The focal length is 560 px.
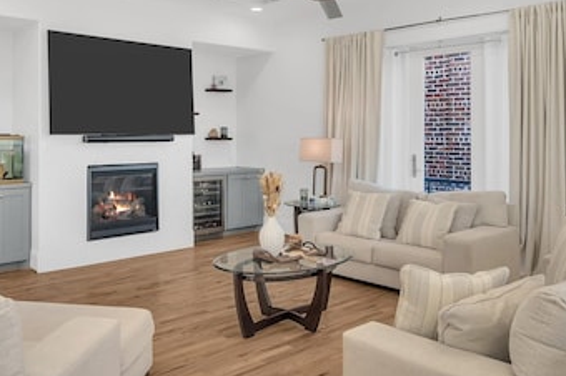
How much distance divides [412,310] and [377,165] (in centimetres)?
411

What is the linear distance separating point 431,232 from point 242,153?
3.65 m

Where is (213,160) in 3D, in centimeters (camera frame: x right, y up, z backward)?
(-96, 39, -771)

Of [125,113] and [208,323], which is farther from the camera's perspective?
[125,113]

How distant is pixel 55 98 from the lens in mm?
5125

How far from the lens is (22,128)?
5406 mm

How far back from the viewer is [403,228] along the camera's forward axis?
4.99m

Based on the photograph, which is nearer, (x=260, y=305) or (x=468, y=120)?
(x=260, y=305)

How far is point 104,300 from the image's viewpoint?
4467 mm

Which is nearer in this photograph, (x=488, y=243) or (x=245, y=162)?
(x=488, y=243)

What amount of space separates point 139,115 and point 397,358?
442 cm

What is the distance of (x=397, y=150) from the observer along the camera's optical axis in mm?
6361

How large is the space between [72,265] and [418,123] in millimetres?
3915

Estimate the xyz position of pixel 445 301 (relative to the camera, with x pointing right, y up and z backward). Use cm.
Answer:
(58, -41, -222)

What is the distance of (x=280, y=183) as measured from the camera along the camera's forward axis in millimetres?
3996

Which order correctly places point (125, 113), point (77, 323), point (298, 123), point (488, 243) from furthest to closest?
point (298, 123) > point (125, 113) > point (488, 243) > point (77, 323)

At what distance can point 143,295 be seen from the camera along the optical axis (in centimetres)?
464

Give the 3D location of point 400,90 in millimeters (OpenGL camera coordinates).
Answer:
(1267, 1084, -6329)

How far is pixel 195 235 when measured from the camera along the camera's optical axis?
22.5 feet

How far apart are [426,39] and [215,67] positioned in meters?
2.95

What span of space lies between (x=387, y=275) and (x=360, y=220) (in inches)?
21.6

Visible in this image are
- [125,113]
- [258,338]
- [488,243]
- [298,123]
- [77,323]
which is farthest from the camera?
[298,123]

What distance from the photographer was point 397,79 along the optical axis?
6.31 m
